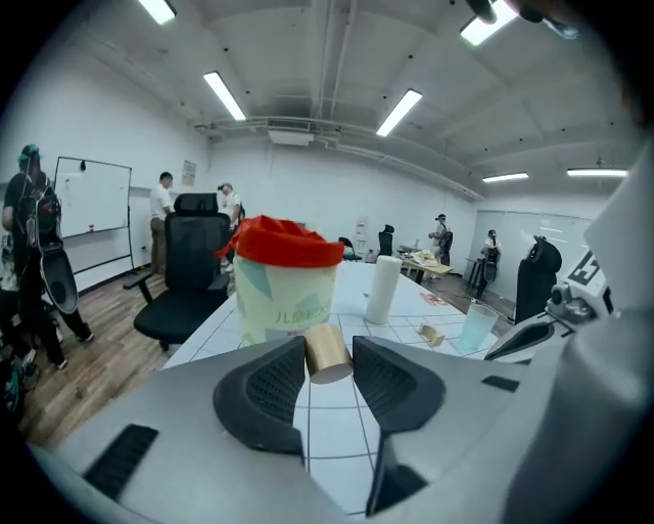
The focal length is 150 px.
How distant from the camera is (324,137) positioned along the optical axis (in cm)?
285.6

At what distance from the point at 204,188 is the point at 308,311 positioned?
16.053 ft

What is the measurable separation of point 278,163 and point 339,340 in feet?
14.051

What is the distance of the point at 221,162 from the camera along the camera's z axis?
10.407 ft

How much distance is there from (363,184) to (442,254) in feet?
8.770

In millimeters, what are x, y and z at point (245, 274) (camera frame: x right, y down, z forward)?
(-111, 18, 193)

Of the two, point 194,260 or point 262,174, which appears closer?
point 194,260

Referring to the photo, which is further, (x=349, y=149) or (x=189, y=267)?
(x=349, y=149)

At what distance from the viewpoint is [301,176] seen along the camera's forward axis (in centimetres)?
347.6

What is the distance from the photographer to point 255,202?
3.490 m

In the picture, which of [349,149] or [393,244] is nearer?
[349,149]

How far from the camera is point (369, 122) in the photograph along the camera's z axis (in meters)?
2.786

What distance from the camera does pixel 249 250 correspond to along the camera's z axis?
0.175m

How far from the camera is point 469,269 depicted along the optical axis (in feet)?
13.435

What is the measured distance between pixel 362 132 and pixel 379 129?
971 mm

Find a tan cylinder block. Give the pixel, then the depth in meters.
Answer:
(327, 355), 0.095 meters

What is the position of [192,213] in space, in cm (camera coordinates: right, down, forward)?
(-100.2, -35.5, 89.7)

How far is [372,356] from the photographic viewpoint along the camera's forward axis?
85mm
